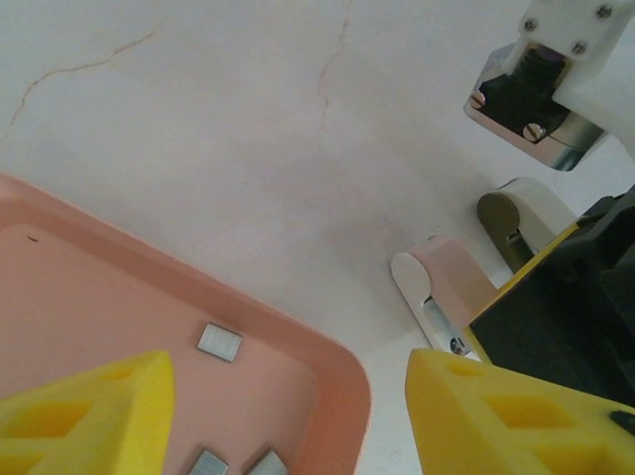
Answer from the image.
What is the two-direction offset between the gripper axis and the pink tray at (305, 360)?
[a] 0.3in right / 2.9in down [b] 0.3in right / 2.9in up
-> a
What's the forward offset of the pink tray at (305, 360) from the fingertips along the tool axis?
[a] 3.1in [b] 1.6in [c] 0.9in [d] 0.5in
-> a
